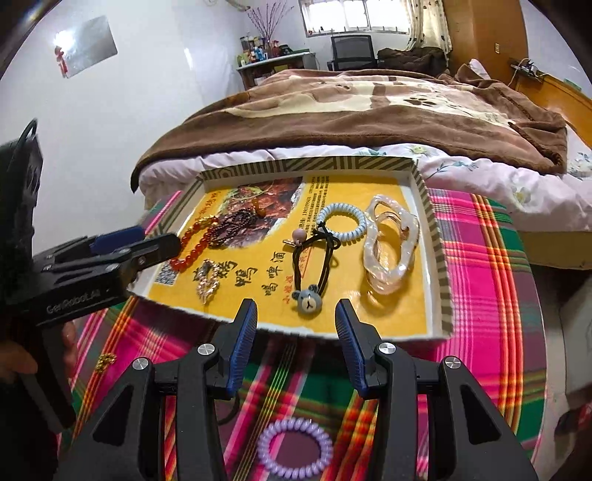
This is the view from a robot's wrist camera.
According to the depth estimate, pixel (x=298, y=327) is 18 centimeters from the camera.
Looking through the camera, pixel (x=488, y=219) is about 20 centimeters away.
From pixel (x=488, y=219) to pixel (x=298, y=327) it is 26 centimeters.
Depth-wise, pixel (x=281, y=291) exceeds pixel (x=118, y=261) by 10 centimeters.
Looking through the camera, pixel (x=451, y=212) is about 22 centimeters away.
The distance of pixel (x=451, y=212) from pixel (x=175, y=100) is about 184 centimeters.
